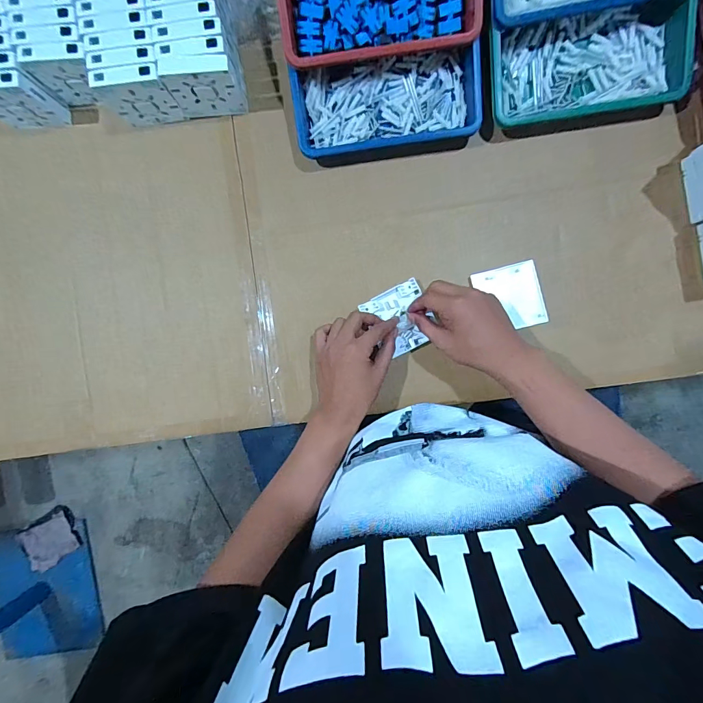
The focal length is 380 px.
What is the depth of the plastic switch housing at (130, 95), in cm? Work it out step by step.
Endpoints: (88, 72), (185, 119)
True size ≈ 14.6 cm
Apparent size = √((185 - 88)² + (119 - 72)²) = 108 px
Distance = focal length × true size / apparent size = 380 × 14.6 / 108 = 51.4 cm
